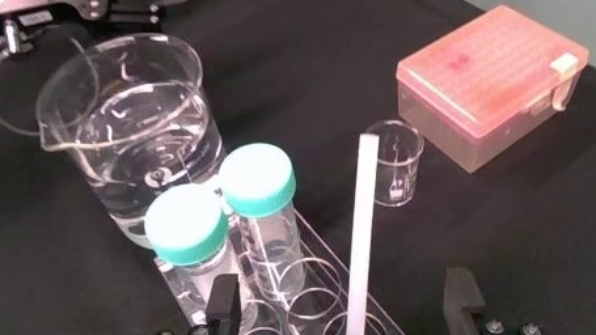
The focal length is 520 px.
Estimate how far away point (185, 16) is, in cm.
55.3
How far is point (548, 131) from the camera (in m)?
0.392
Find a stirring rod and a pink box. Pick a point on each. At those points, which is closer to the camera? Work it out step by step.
Stirring rod: pixel (367, 153), depth ≈ 18.3 cm
Pink box: pixel (478, 88), depth ≈ 35.7 cm
Comparison: 18.3 < 35.7
Closer: stirring rod
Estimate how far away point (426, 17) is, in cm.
50.9
